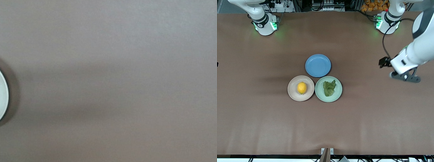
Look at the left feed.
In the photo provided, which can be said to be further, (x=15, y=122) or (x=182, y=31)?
(x=15, y=122)

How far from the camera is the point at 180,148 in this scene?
1.949 ft

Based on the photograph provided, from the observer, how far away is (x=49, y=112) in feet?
1.961

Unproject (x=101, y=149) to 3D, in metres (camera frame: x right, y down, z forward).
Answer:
(-0.016, 0.173, 0.605)

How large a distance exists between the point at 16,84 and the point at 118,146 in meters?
0.291

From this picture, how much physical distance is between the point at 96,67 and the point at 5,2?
0.249 meters

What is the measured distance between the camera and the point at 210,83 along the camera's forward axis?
565mm

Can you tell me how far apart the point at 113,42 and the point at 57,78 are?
15.7cm

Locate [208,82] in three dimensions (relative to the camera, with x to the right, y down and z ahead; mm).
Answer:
(238, 3, 564)

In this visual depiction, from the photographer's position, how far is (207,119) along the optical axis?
22.81 inches

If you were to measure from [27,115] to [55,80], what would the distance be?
115 mm

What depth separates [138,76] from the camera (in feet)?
1.875

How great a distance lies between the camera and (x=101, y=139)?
60.1cm

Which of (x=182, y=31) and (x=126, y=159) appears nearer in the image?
(x=182, y=31)

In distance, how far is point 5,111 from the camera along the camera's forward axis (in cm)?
59.8

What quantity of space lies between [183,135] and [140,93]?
0.152 metres

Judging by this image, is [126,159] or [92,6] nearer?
[92,6]

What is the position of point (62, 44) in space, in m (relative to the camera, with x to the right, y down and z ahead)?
(-0.105, -0.084, 0.570)

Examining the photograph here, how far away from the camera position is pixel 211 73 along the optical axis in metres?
0.561

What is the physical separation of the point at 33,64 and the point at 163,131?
35.2cm

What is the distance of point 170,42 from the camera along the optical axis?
0.555 m
